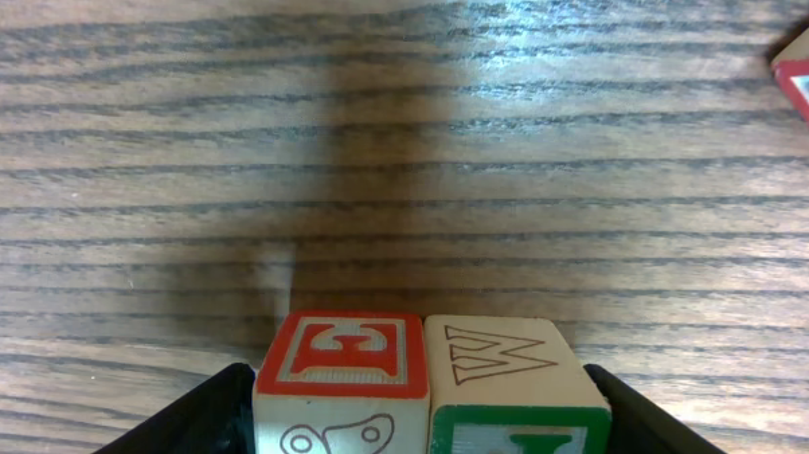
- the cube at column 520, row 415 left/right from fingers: 2.0 cm right
